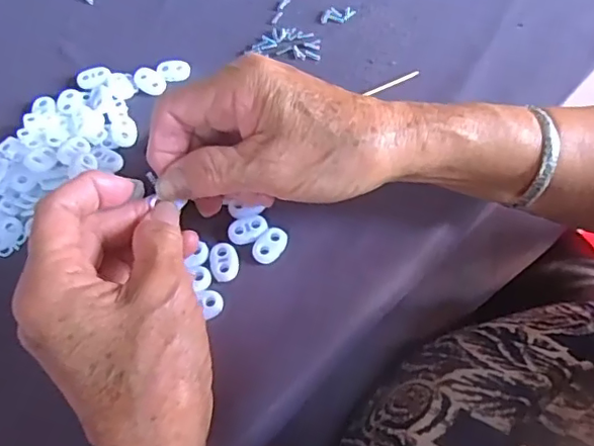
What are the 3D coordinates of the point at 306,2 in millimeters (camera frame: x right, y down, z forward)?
(7, -166, 425)

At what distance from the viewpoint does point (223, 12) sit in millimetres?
428

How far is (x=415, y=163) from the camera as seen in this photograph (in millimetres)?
265

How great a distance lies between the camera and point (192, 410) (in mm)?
214

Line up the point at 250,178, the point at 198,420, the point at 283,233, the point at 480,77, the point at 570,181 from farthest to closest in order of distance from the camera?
1. the point at 480,77
2. the point at 283,233
3. the point at 570,181
4. the point at 250,178
5. the point at 198,420

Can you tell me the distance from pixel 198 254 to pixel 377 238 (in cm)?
10.1

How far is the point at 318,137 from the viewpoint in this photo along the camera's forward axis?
0.829ft

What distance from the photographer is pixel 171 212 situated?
10.81 inches

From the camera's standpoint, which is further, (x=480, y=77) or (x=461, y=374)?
(x=480, y=77)

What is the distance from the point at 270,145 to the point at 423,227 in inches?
4.61

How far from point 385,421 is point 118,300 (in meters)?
0.157

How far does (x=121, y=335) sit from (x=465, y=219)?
0.678 feet

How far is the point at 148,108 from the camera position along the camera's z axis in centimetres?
38.4

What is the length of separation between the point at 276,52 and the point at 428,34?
0.110 metres

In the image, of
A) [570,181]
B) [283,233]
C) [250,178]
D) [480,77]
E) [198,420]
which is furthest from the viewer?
[480,77]

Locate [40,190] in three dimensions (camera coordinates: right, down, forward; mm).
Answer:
(-152, -19, 340)

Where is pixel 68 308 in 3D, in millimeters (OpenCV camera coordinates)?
(-85, 32, 215)

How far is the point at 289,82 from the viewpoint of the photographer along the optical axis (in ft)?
0.838

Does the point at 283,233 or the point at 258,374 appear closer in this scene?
the point at 258,374

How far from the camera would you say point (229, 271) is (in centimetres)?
31.6

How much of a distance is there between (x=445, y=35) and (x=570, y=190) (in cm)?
17.0

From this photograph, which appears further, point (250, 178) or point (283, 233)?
point (283, 233)

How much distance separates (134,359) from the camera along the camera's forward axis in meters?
0.210
